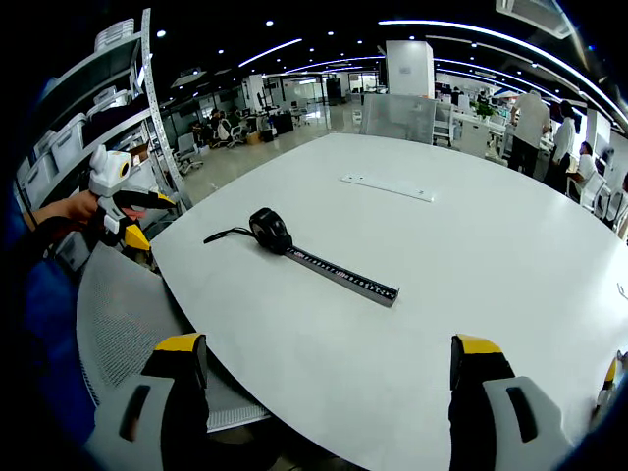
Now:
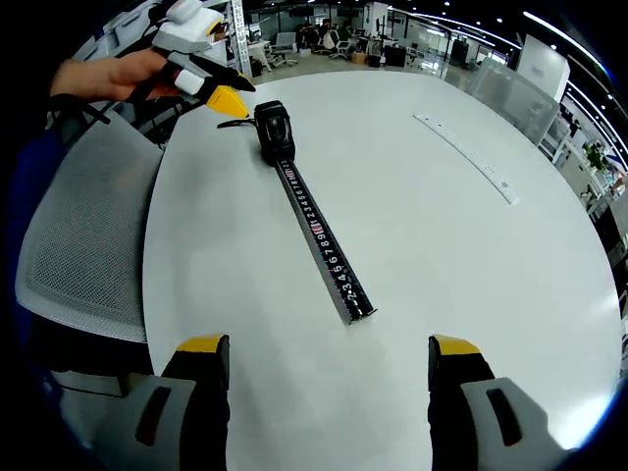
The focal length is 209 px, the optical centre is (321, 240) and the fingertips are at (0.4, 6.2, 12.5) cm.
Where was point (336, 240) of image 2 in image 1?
[355, 273]
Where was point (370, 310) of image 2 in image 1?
[396, 292]
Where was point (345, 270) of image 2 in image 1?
[371, 283]
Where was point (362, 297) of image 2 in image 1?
[388, 289]
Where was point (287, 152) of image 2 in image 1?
[287, 242]
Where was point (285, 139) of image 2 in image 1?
[284, 233]
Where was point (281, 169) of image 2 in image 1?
[290, 254]
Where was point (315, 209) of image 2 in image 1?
[331, 265]
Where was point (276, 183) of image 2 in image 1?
[292, 264]
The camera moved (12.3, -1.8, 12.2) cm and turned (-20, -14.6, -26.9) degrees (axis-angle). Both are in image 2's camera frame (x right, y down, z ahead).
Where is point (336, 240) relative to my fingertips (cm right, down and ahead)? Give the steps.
In image 1: (355, 273)
Lens distortion: small
Corrected for the turn = (355, 273) rotated by (20, 14.6, 26.9) degrees = (408, 227)
Shift in x = 408 − 336 = 72 px
Pixels from centre = 408 − 321 = 87 px
Depth = (focal length × move right − pixels from centre × move ahead) / shift = (209 × 12.3 − 87 × 12.2) / 72 = (2570.7 − 1061.4) / 72 = 1509.3 / 72 = 21.0 cm
Right of the camera = (x − centre x) × depth / focal length = (336 − 321) × 21.0 / 209 = 1.5 cm
Down from the camera = (y − centre y) × depth / focal length = (240 − 240) × 21.0 / 209 = 0.0 cm
Offset = (right, down, depth) − fingertips = (1.5, 0.0, 21.0) − (0.4, 6.2, 12.5) = (1.1, -6.2, 8.5) cm
Would the fingertips close on that exact spot? no
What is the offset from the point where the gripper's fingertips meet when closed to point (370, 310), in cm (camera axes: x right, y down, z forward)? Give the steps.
In image 1: (396, 292)
Lens distortion: small
Corrected for the turn = (396, 292) rotated by (20, 14.6, 26.9) degrees = (437, 265)
Shift in x = 437 − 370 = 67 px
Pixels from centre = 437 − 321 = 116 px
Depth = (focal length × move right − pixels from centre × move ahead) / shift = (209 × 12.3 − 116 × 12.2) / 67 = (2570.7 − 1415.2) / 67 = 1155.5 / 67 = 17.2 cm
Right of the camera ≈ 4.3 cm
Down from the camera ≈ 6.1 cm
Offset = (right, down, depth) − fingertips = (4.3, 6.1, 17.2) − (0.4, 6.2, 12.5) = (3.9, -0.1, 4.7) cm
Would the fingertips close on that exact spot? no
